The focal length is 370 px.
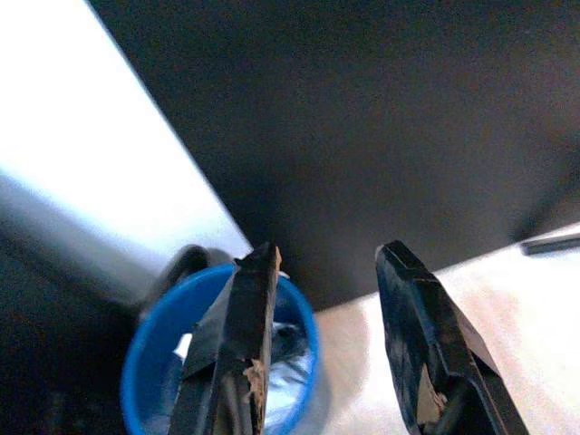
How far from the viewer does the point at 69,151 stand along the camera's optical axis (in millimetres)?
600

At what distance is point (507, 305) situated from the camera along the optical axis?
0.730 metres

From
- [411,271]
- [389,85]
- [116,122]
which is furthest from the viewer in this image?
[116,122]

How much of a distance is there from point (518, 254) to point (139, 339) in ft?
2.557

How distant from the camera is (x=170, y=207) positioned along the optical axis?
0.748m

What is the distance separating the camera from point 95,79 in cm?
51.9

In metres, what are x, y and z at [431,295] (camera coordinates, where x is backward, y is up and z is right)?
(-0.077, -0.017, 0.030)

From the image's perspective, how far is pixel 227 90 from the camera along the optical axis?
1.254ft

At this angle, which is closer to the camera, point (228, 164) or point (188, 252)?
point (228, 164)

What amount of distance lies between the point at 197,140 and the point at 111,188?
340 millimetres

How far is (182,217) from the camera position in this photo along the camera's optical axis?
0.779 meters

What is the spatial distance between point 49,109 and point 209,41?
0.345 meters

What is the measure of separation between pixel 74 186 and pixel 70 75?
0.222 meters

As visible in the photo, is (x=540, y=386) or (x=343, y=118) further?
(x=540, y=386)

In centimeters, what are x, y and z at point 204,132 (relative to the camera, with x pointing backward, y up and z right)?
(-42.0, 9.4, -9.7)

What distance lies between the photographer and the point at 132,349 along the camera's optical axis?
600 millimetres

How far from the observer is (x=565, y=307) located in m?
0.702

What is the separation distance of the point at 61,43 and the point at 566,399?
0.956 meters

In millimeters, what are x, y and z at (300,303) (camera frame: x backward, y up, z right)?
(-559, -136, 18)

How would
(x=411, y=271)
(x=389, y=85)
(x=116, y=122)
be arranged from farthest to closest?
(x=116, y=122)
(x=389, y=85)
(x=411, y=271)

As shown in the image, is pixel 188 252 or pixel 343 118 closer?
pixel 343 118

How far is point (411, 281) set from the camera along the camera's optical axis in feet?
0.267

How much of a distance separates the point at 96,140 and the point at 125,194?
130 mm
